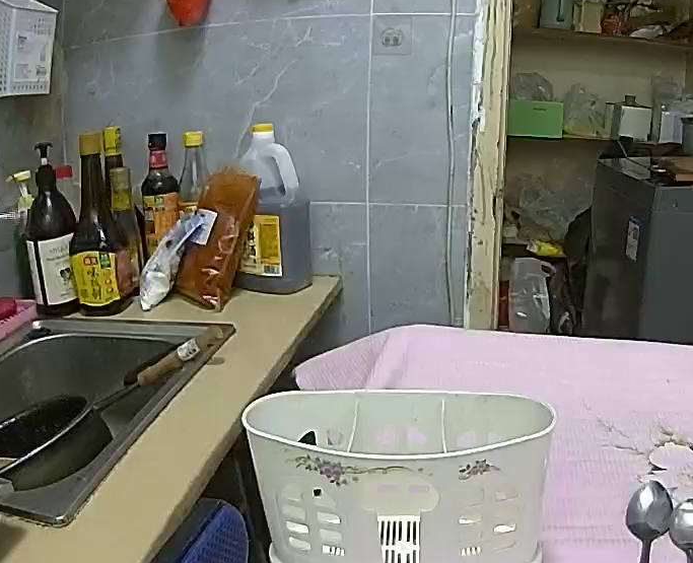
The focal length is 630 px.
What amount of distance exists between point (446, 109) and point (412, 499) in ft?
2.326

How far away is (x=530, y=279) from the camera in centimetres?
191.4

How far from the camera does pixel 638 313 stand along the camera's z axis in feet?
4.318

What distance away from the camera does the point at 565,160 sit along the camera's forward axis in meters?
2.117

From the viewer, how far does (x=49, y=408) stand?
2.389 ft

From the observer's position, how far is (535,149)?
213.9 centimetres

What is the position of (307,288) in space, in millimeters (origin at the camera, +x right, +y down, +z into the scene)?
(-61, 11, 976)

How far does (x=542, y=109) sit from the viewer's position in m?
1.972

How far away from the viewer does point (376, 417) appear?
0.406 m

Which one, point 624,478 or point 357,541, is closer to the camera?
point 357,541

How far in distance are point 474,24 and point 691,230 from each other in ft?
2.349

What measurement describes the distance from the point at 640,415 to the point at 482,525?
0.316 m

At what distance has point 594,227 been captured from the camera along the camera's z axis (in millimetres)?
1707

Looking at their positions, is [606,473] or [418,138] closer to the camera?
[606,473]

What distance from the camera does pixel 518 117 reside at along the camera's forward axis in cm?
198.9

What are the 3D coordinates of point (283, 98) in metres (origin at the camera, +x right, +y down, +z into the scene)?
(-0.110, -0.288, 0.969)

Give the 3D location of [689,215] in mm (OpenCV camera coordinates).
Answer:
(735, -156, 1207)

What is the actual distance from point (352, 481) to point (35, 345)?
68.8 cm

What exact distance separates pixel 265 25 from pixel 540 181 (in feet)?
4.846

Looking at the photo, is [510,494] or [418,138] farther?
[418,138]

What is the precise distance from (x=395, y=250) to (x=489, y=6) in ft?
1.354

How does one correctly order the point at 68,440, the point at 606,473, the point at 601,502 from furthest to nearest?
the point at 68,440 > the point at 606,473 > the point at 601,502

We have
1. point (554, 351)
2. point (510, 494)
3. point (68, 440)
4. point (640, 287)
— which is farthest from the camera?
point (640, 287)
